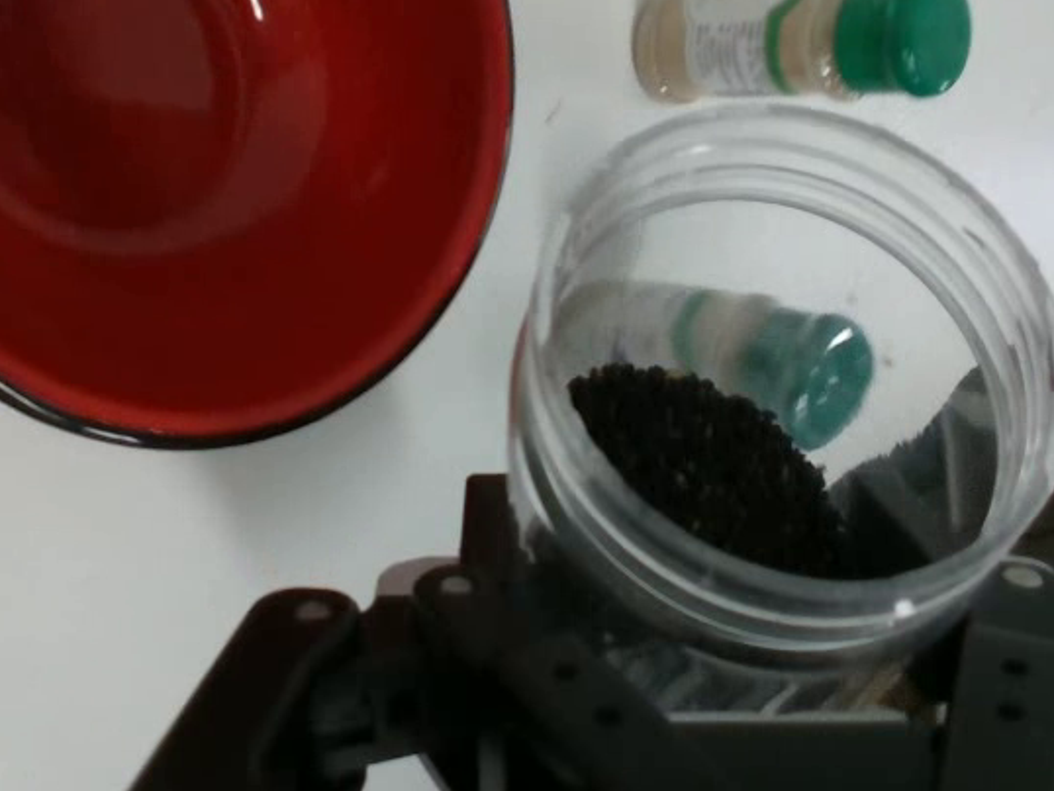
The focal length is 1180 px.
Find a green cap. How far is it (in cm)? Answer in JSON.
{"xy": [904, 28], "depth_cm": 33.4}
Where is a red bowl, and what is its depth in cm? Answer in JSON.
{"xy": [187, 157], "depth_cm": 29.8}
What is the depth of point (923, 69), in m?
0.34
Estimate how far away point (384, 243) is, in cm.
29.6
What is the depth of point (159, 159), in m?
0.29
